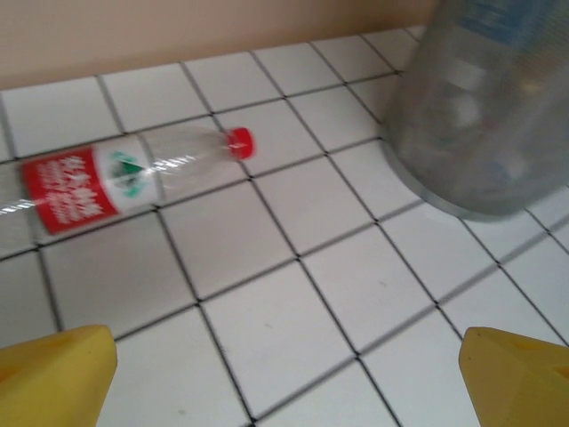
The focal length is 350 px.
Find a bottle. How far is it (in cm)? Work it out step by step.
Pixel: (77, 187)
Endpoints: (115, 138), (133, 210)
Apparent size = √((133 − 115)² + (210 − 138)²) = 74 px
Physical size ≈ 6.1 cm
Distance = focal length × physical size ÷ apparent size = 350 × 6.1 ÷ 74 = 28.9 cm
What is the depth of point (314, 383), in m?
0.28
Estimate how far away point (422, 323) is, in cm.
32.3
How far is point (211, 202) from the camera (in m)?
0.35
